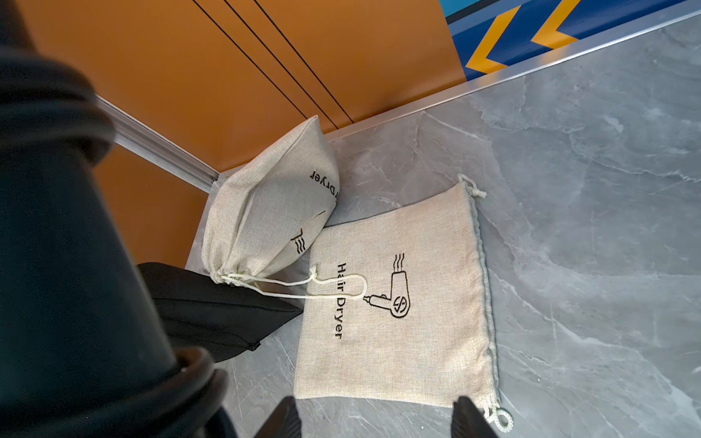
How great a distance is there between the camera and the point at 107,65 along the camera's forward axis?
54.7 centimetres

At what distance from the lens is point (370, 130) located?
0.506 m

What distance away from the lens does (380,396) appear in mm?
321

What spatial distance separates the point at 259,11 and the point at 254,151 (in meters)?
0.303

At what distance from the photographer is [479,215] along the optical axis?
1.123 feet

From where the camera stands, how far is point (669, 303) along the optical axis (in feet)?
0.727

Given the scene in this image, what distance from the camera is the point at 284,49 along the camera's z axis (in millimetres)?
466

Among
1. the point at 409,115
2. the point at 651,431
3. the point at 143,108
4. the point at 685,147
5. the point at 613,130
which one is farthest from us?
the point at 143,108

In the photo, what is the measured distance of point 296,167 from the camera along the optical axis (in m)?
0.395

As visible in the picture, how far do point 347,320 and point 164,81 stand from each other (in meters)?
0.480

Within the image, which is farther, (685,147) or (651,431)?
(685,147)

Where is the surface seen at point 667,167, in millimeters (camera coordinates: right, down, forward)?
(280, -42, 257)

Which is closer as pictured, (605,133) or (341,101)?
(605,133)

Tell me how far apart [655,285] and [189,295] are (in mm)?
446

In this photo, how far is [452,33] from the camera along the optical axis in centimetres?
40.4

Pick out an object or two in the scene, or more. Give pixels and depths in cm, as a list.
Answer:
- flat beige drawstring bag (397, 349): 33.0 cm

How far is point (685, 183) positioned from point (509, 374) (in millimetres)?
213

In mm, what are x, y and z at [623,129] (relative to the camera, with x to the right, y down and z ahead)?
(268, -82, 290)
